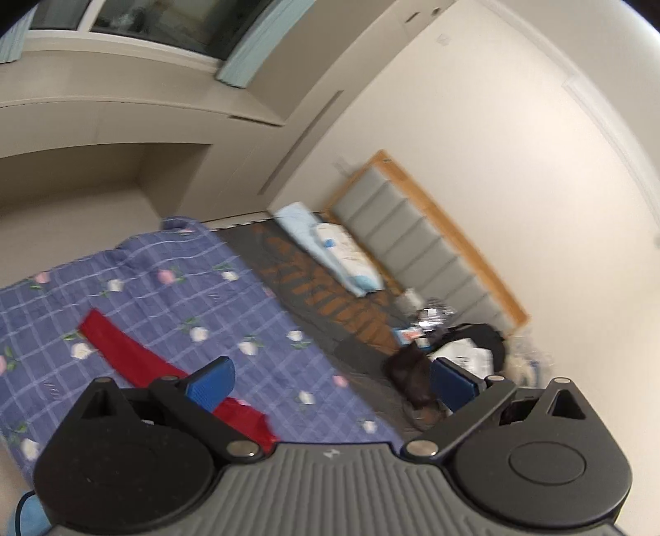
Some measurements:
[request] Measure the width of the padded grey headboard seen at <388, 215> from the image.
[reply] About 54.2 cm
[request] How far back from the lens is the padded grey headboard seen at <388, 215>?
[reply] About 190.9 cm
